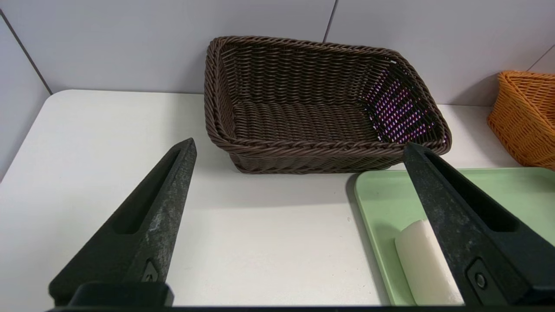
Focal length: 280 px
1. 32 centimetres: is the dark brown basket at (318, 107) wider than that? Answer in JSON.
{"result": false}
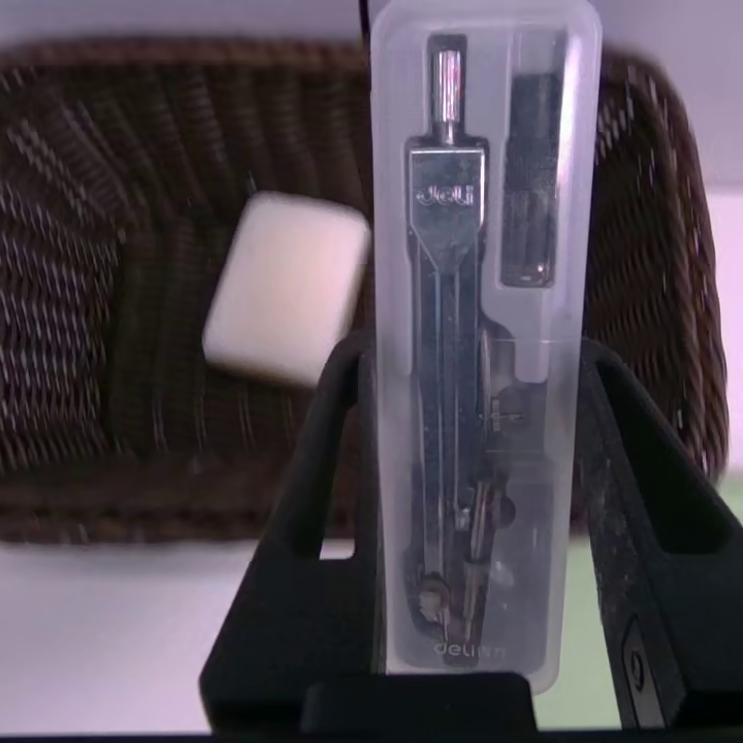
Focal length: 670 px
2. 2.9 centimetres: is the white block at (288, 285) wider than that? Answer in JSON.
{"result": true}
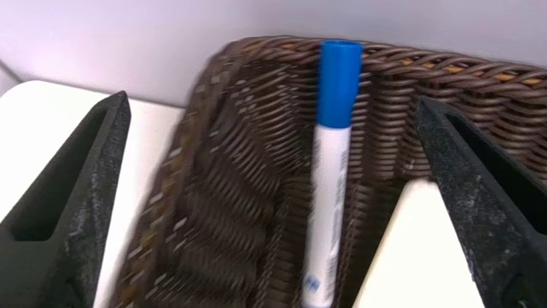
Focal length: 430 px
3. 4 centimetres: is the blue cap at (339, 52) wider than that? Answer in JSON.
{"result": false}
